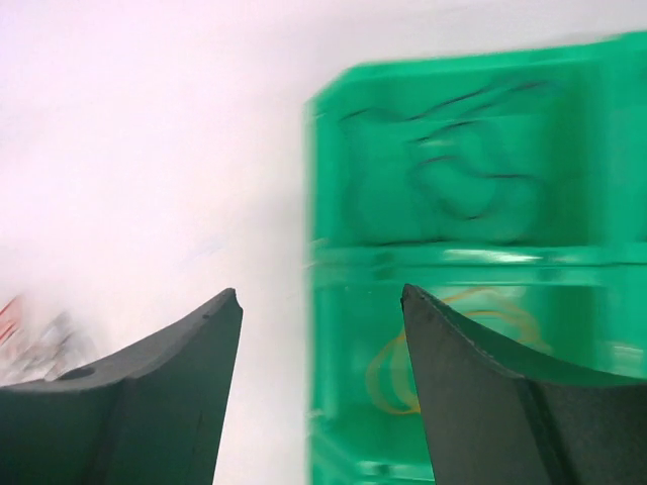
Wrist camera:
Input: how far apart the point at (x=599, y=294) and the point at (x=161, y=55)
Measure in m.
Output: Around 0.380 meters, point to point.
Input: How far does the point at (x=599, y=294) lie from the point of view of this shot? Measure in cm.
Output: It's about 20.5 centimeters away.
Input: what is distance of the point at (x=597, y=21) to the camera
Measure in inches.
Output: 11.2 inches, roughly.
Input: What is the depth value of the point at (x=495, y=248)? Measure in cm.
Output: I'd say 21.8 centimeters.
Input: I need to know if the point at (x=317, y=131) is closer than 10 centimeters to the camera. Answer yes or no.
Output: no
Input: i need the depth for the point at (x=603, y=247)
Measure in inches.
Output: Its depth is about 8.0 inches.
